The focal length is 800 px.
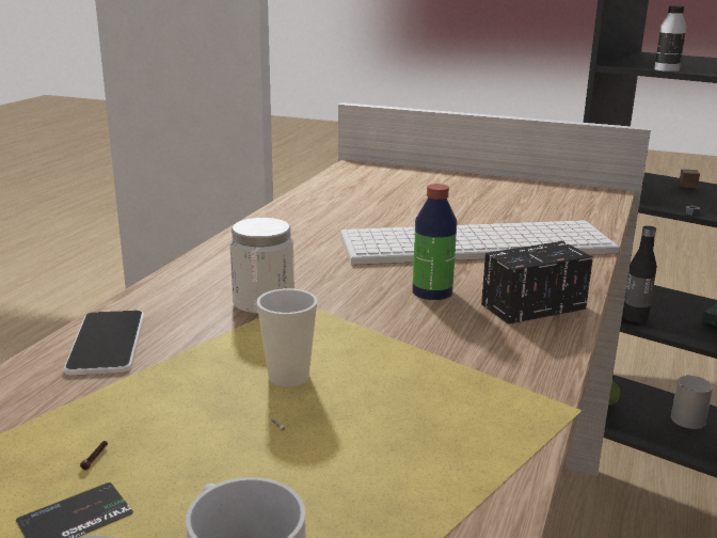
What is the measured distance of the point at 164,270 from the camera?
1204 mm

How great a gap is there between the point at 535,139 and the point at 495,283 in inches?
27.15

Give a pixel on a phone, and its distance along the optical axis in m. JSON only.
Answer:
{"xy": [105, 343], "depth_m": 0.966}

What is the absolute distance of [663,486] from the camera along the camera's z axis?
185.5cm

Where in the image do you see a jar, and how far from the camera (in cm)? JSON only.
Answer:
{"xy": [260, 260], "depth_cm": 102.7}

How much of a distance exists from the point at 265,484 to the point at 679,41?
1.461 metres

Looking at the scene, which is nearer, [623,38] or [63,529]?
[63,529]

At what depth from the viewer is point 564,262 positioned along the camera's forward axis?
105.2 cm

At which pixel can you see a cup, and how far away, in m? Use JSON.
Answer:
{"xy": [287, 334], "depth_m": 0.860}

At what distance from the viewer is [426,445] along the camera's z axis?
2.601ft

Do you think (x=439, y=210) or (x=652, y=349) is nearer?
(x=439, y=210)

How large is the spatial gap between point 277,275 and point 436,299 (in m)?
0.230

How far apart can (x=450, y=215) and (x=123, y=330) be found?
457 millimetres

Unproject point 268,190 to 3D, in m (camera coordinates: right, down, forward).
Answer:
(-0.247, -0.215, 2.174)

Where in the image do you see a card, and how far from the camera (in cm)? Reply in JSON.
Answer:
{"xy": [76, 515], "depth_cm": 68.5}

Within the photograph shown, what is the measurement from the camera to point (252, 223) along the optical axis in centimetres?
106.5

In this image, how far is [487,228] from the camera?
1349 millimetres

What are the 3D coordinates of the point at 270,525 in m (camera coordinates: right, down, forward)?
(-0.065, 0.190, 0.587)

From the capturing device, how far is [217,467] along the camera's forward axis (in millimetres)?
754

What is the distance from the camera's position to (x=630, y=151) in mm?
1603

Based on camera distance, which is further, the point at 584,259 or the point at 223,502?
the point at 584,259
